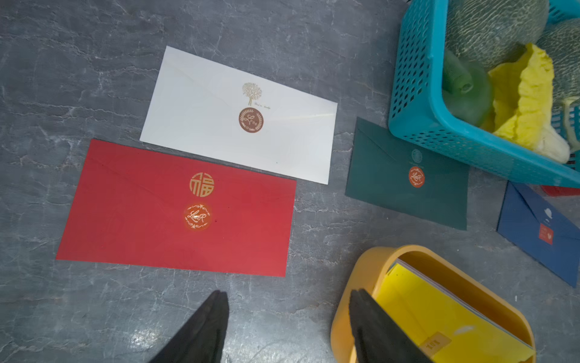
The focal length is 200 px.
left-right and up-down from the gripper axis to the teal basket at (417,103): 148 millimetres right; 59 millimetres up
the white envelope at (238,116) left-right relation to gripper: Left
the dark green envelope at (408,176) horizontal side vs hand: Right
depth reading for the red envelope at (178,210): 219 millimetres
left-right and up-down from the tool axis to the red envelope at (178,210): 118 millimetres left; 36 millimetres down
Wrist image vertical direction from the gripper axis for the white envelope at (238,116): Up
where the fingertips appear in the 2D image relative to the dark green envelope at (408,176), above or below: Below
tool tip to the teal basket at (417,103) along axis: 182 millimetres
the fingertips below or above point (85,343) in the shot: Above
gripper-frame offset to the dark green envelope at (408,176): 181 millimetres right; 41 millimetres down; 214 millimetres forward
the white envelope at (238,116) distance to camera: 246 millimetres
